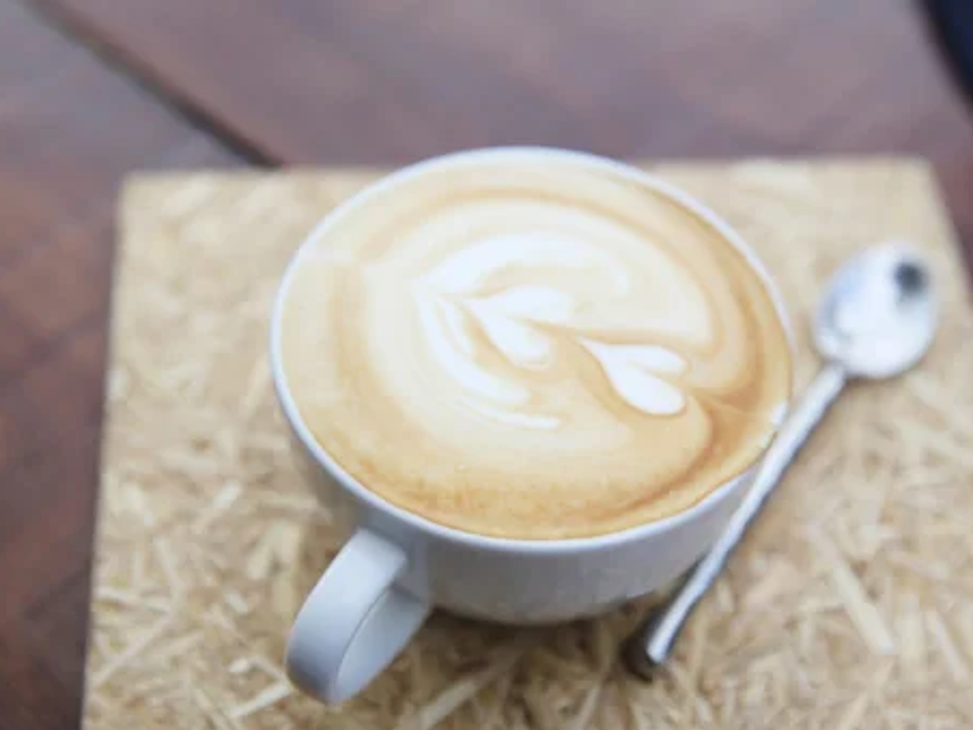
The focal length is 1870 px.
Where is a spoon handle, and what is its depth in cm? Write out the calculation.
Location: (720, 552)
Edges: (636, 672), (840, 367)
Size in pixels = √((840 − 636)² + (672 − 367)²) = 367 px
Real size ≈ 8.2 cm
Depth = focal length × real size / size in pixels = 1870 × 8.2 / 367 = 41.8 cm
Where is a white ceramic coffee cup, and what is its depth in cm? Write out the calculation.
Location: (457, 558)
Edges: (289, 666), (776, 296)
Size in pixels = √((776 − 289)² + (666 − 296)²) = 612 px
Real size ≈ 11.9 cm
Depth = focal length × real size / size in pixels = 1870 × 11.9 / 612 = 36.4 cm
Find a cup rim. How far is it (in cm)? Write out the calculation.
Location: (466, 535)
Edges: (276, 388), (788, 319)
Size in pixels = √((788 − 276)² + (388 − 319)²) = 517 px
Real size ≈ 10.0 cm
Depth = focal length × real size / size in pixels = 1870 × 10.0 / 517 = 36.2 cm
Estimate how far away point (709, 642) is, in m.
0.414
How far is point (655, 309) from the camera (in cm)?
39.8
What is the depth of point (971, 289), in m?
0.480
